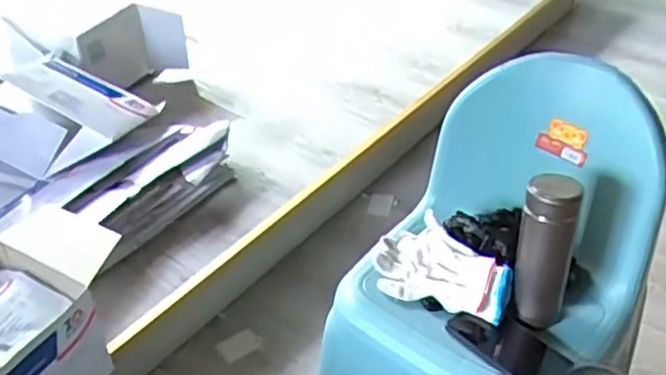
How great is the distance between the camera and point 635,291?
87.6cm

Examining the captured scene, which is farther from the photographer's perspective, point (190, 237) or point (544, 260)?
point (190, 237)

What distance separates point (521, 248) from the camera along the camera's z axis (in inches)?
32.11

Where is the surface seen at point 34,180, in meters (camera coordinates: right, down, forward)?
(-0.516, -0.013, 1.196)

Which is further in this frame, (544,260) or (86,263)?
(86,263)

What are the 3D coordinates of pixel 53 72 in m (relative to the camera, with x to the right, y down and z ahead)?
(-0.500, -0.206, 1.241)

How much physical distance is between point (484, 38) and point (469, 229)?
3.086ft

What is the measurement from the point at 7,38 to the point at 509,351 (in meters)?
1.115

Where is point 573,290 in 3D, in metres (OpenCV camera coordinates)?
(0.305, 0.131, 0.878)

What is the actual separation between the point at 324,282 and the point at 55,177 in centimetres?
50.0

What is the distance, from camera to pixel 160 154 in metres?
1.237

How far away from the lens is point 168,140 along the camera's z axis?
127.5 centimetres

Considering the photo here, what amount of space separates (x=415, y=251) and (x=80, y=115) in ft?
2.117

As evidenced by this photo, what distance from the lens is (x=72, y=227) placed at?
959 millimetres

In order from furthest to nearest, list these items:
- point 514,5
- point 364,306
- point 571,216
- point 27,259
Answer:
point 514,5
point 27,259
point 364,306
point 571,216

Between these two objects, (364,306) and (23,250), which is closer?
(364,306)

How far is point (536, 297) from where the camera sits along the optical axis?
34.08 inches

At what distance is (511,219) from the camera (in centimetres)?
89.9

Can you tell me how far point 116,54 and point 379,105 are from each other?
0.562 m

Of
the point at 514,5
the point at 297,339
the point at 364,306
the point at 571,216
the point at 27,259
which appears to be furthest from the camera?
the point at 514,5

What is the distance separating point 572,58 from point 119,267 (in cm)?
72.2

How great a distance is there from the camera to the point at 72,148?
1.194 m

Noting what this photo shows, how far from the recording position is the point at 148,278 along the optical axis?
3.612 feet
